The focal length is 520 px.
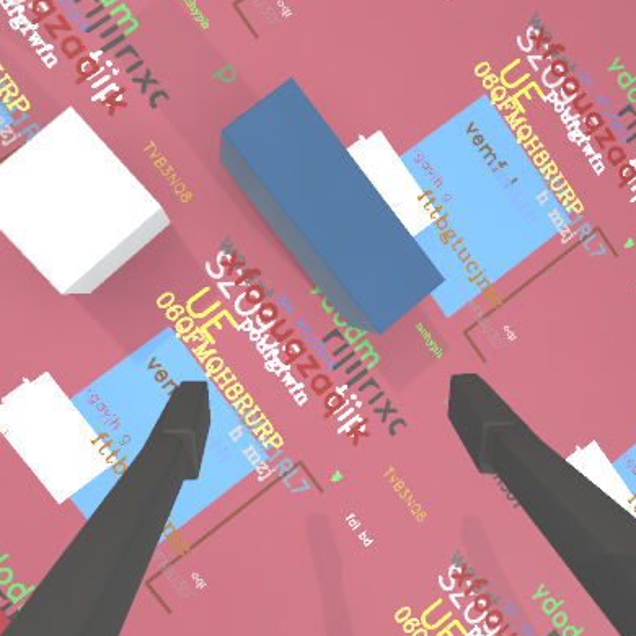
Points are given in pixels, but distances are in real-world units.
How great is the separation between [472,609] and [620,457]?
104 mm

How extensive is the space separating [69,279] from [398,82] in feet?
0.560

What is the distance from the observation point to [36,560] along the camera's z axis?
0.722 feet

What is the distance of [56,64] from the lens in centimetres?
21.0

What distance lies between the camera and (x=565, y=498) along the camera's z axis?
0.089 meters

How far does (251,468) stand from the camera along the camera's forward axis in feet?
0.778

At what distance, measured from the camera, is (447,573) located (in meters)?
0.259

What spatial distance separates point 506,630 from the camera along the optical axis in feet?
0.877

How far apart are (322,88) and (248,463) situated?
6.84 inches

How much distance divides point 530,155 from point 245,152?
14.8cm

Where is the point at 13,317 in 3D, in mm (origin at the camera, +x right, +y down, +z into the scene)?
(-130, 0, 212)

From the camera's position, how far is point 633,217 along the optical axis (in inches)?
10.62

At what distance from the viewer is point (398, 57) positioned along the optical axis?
0.241 metres

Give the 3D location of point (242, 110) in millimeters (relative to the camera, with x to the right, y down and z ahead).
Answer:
(-34, -93, 227)

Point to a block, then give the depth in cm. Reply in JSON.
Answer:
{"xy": [326, 211], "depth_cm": 19.2}
